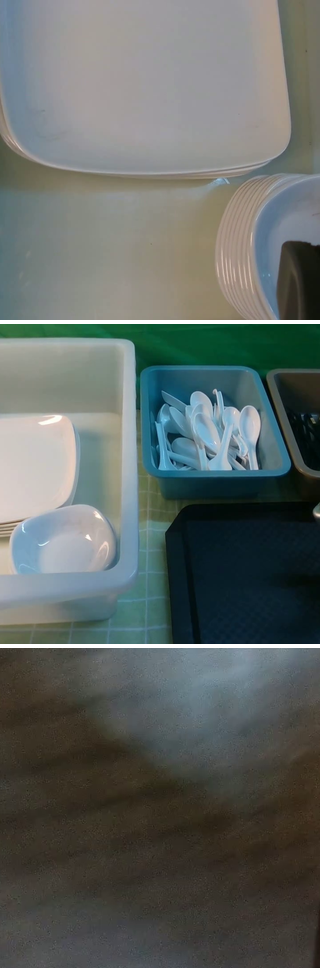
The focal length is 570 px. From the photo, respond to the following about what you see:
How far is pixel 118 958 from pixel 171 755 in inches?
2.11

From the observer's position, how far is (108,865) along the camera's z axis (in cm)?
12.8

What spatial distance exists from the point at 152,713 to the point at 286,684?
29mm

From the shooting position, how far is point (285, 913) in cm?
14.4

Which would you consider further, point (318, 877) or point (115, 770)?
point (318, 877)

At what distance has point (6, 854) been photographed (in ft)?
0.398

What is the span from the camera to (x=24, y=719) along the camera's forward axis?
0.358ft

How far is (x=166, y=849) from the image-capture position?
12.9cm

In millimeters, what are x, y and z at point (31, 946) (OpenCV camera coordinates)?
(-30, 32, 133)

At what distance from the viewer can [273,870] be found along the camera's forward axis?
0.449ft

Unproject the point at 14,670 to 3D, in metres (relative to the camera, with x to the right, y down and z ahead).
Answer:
(-0.027, -0.025, 0.105)

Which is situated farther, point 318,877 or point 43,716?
point 318,877

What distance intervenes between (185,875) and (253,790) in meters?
0.026

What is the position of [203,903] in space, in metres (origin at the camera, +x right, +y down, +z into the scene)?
(0.011, 0.023, 0.137)

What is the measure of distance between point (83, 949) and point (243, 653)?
0.077 m

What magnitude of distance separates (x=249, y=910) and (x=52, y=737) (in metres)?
0.065

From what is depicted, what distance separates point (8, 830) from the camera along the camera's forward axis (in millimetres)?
119

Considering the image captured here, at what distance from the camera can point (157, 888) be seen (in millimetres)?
133

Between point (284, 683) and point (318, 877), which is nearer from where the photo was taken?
point (284, 683)

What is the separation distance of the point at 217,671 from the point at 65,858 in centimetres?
5.1

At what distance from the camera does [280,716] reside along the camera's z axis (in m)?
0.119
